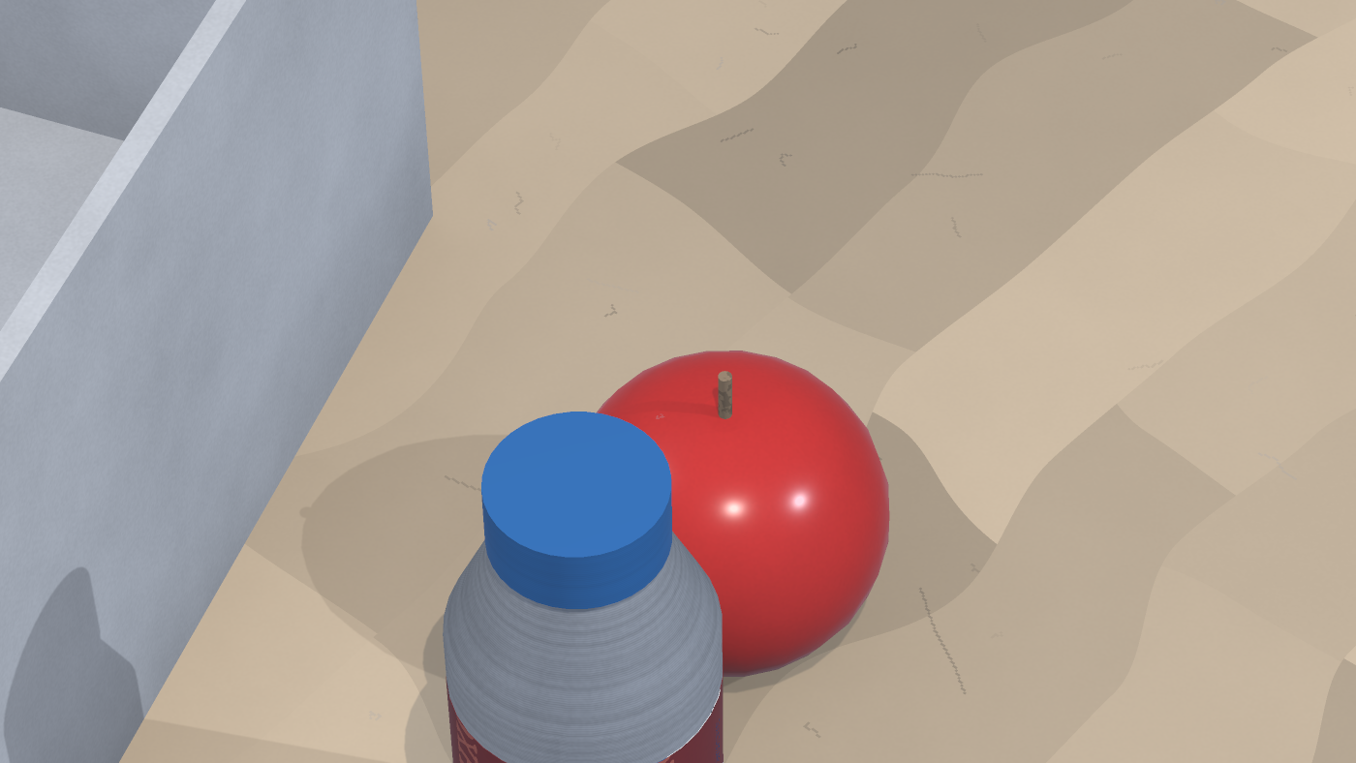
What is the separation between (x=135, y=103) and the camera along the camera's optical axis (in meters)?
0.863

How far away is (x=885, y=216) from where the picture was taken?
0.861 m

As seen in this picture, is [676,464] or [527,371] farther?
[527,371]

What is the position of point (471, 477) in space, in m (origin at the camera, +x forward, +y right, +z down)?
(0.816, -0.040, 0.019)

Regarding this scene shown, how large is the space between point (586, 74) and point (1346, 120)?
0.525 ft

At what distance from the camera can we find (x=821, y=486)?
749mm

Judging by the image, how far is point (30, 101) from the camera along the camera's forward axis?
875 mm

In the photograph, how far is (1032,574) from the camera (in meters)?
0.798

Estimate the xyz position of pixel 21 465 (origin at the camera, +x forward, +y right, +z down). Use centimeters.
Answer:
(69.1, -10.8, 1.4)

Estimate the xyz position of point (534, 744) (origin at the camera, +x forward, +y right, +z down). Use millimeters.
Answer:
(676, -23, 58)

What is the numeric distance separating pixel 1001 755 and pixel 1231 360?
109 mm

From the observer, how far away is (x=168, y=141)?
0.714 metres

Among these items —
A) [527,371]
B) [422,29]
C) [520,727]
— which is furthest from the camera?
[422,29]

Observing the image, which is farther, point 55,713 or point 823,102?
point 823,102

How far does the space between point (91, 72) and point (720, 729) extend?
9.37 inches

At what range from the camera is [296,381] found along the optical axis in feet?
2.656

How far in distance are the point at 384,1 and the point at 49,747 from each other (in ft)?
0.525

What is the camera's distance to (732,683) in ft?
2.566

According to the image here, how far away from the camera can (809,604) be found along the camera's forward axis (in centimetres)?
75.2

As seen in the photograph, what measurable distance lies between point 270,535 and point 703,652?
0.499 ft

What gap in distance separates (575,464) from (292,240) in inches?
5.53

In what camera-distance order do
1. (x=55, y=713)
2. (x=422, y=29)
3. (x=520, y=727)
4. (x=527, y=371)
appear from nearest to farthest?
(x=520, y=727) → (x=55, y=713) → (x=527, y=371) → (x=422, y=29)
